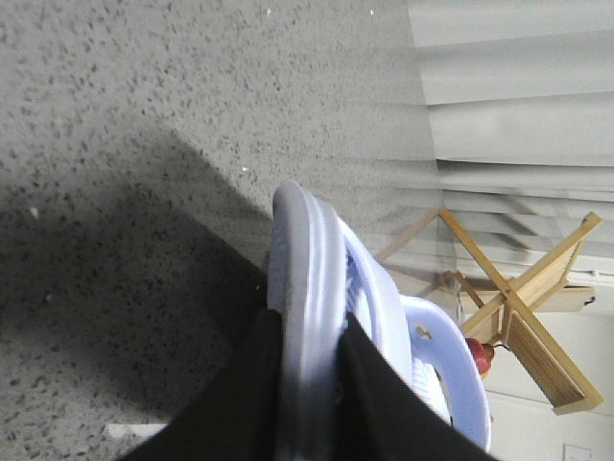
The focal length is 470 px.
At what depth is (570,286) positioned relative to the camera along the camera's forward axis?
137.7cm

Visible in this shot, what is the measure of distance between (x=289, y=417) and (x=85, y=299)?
87mm

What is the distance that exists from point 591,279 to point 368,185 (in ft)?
3.551

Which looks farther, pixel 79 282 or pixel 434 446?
pixel 79 282

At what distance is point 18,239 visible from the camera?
0.412ft

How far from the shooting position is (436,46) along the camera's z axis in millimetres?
585

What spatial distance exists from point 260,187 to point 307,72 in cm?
8.8

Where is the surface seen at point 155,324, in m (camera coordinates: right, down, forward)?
(-0.057, 0.042, 0.178)

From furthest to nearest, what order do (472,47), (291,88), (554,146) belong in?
(554,146) → (472,47) → (291,88)

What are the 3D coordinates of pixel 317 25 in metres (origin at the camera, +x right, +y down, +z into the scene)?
(0.006, -0.116, 0.296)

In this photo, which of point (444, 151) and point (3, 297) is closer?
point (3, 297)

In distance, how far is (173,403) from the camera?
0.192 metres

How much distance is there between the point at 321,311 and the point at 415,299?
0.112 m

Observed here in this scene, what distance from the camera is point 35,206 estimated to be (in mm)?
129

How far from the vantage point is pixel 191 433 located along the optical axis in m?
0.066

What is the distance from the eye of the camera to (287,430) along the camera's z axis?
3.55 inches

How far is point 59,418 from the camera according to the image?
0.466 ft

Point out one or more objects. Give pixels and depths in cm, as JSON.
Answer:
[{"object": "wooden stand", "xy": [523, 313], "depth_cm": 80.0}]
